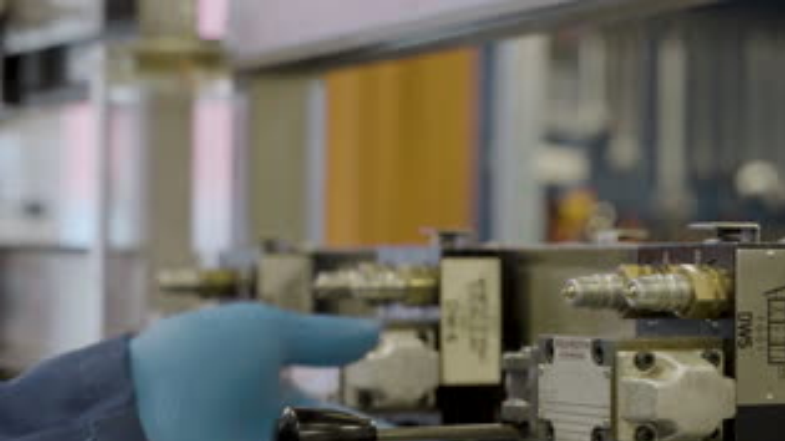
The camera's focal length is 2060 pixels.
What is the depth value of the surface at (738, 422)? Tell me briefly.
Approximately 73.5 cm.
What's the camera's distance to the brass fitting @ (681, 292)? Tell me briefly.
Estimated at 73.6 cm.
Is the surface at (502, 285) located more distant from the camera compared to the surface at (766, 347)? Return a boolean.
true
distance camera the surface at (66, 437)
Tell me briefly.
Roughly 87.4 cm.
